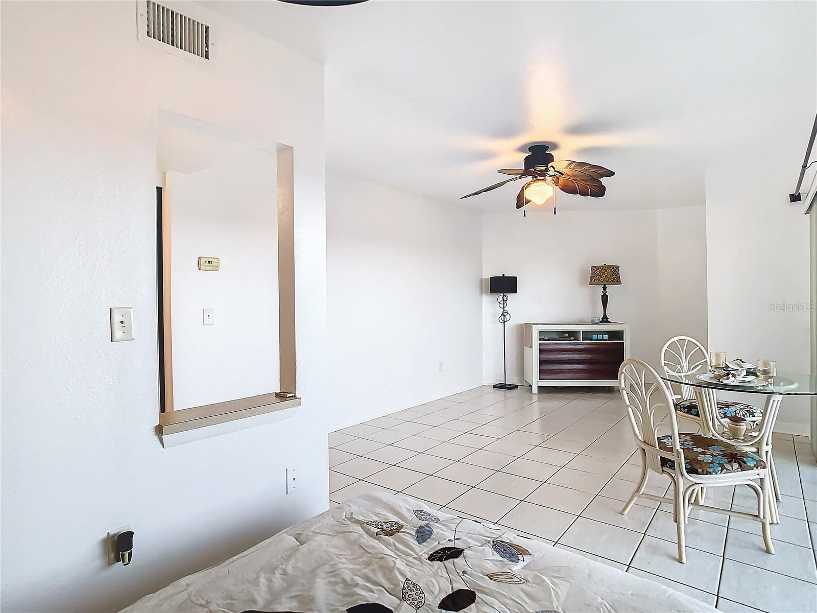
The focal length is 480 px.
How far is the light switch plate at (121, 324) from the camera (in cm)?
163.8
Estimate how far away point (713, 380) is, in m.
2.553
